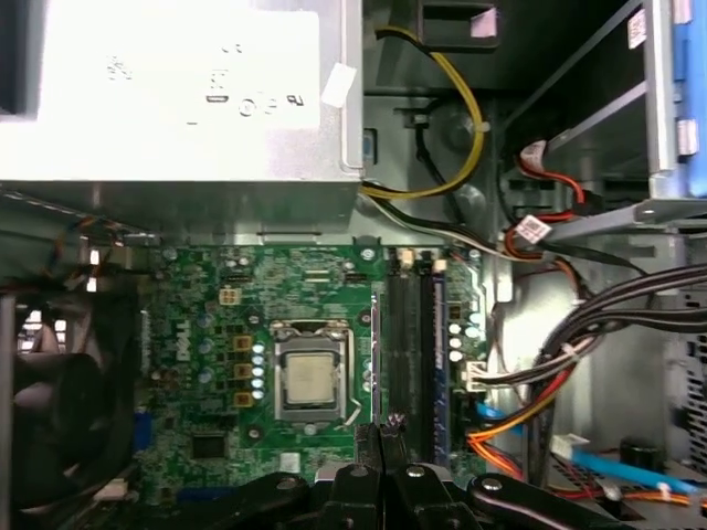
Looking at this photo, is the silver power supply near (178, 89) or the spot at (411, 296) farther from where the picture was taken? Between the spot at (411, 296) and the silver power supply near (178, 89), the one that lies farther from the camera is the spot at (411, 296).
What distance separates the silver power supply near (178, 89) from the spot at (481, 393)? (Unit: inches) The estimated distance from the spot at (481, 393) to the silver power supply near (178, 89) is 9.7 inches.
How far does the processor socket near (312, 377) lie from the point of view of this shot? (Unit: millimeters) The range from the camera to the processor socket near (312, 377) is 286 millimeters.
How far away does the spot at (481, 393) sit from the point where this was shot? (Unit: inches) The camera sees the spot at (481, 393) at a depth of 11.4 inches.
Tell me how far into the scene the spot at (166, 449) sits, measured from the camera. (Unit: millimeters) From the lens, the spot at (166, 449) is about 286 millimeters away.
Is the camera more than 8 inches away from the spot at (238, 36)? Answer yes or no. no
